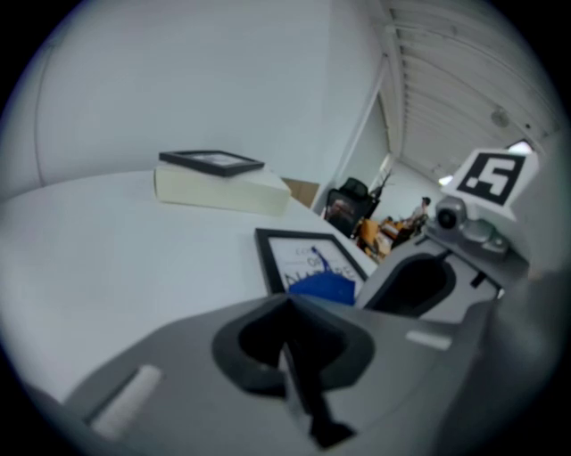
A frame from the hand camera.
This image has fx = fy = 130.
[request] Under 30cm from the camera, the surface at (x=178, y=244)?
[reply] yep
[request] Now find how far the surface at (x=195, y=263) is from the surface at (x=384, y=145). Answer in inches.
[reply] approx. 134.9in
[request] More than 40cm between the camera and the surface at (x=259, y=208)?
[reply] nope
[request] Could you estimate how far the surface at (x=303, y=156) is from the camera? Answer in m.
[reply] approx. 0.815m
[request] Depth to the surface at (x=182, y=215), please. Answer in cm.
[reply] approx. 17.5cm
